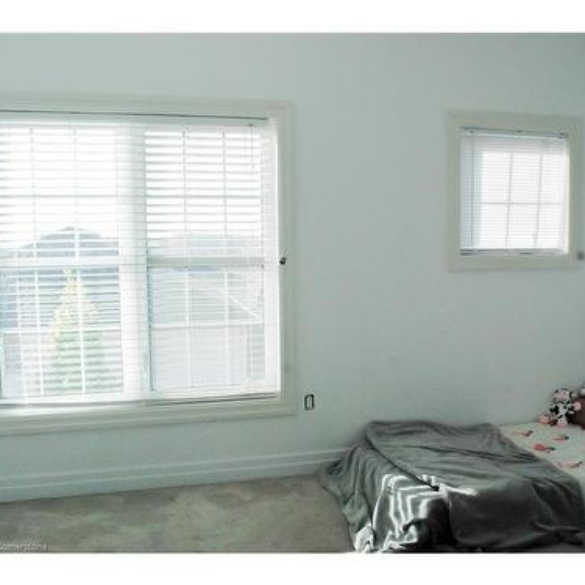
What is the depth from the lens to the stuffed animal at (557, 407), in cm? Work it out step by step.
Edges: (572, 389), (552, 426)
Real span across the line of sight ≈ 26.6 cm
Apparent span = √((572 - 552)² + (426 - 389)²) = 42 px
Focal length ≈ 600 px
Depth = focal length × real span / apparent span = 600 × 26.6 / 42 = 380.0 cm
